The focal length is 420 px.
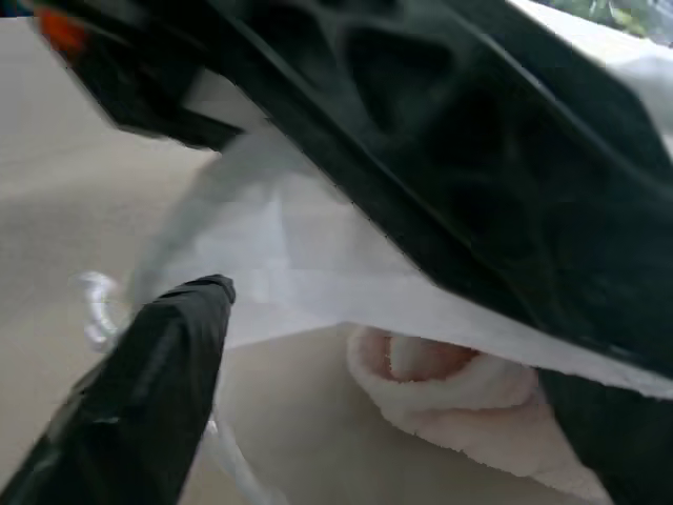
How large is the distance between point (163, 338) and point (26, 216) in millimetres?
206

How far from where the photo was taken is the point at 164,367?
6.0 centimetres

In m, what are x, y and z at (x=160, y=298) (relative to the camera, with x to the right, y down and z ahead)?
(-0.033, 0.009, 0.080)

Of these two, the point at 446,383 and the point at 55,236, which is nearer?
the point at 446,383

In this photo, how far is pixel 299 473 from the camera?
122 mm

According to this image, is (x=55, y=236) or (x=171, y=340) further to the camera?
(x=55, y=236)

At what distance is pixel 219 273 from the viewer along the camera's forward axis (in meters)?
0.101

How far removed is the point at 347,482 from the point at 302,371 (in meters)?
0.039

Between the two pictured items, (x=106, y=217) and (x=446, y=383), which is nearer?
(x=446, y=383)

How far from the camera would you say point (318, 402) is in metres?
0.138

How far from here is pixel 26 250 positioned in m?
0.198

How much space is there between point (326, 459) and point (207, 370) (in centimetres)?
6.8

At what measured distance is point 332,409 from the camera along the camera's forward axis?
13.6 centimetres

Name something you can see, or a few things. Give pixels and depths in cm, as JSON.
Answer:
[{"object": "towel", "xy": [452, 395], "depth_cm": 11.3}]

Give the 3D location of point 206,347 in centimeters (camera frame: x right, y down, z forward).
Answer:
(-2.3, 1.7, 7.6)

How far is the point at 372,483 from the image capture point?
0.391ft

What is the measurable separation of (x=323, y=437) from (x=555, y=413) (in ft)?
0.260

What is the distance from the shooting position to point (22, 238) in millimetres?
205
